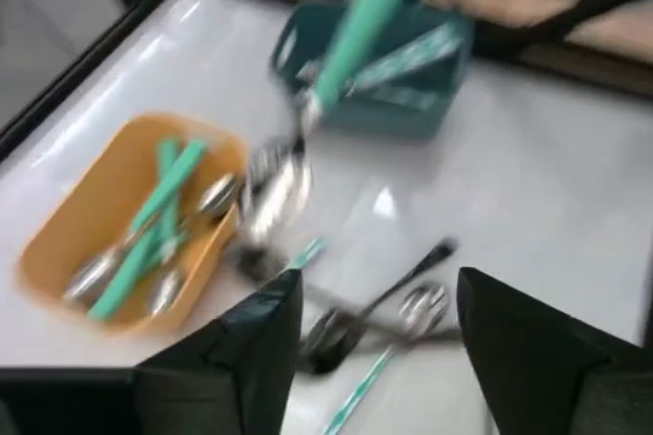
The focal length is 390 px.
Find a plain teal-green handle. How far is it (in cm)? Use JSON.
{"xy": [188, 158], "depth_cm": 39.5}
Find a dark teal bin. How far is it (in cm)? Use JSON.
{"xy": [363, 115], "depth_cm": 42.9}
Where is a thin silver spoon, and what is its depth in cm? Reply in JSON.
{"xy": [427, 301], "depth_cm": 36.8}
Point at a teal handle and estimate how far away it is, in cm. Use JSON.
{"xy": [379, 364], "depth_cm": 34.6}
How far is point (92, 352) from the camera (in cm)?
37.4
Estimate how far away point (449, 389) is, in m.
0.337
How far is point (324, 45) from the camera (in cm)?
50.8
